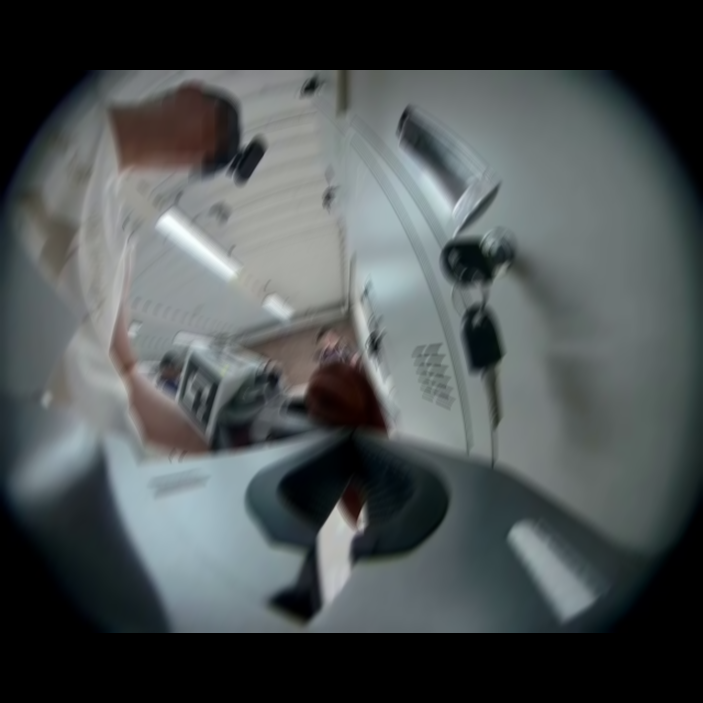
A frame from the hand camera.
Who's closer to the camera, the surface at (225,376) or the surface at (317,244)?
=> The surface at (225,376)
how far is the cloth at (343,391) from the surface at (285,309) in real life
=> 156.6 in
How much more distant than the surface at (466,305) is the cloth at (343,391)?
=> 1.2 in
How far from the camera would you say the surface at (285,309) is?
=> 143.5 in
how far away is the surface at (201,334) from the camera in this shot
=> 137.0 in
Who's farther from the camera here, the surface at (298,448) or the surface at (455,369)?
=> The surface at (455,369)
